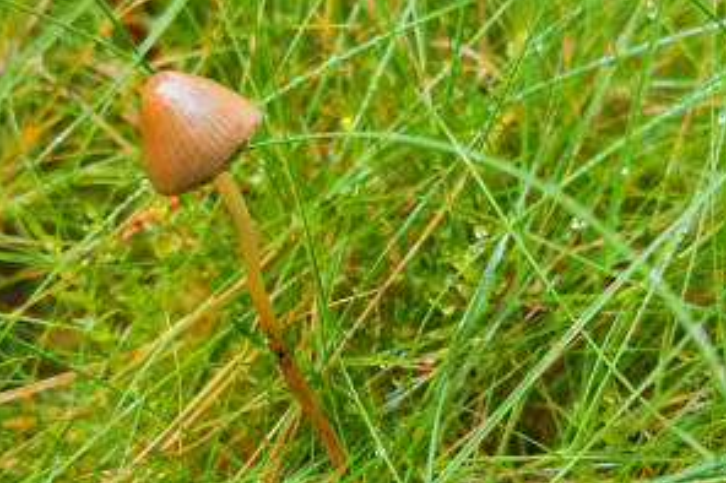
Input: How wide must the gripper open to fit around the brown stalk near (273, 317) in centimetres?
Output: 0.2 centimeters.
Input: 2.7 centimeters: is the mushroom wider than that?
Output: Nope.
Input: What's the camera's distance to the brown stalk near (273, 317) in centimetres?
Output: 17.9 centimeters.
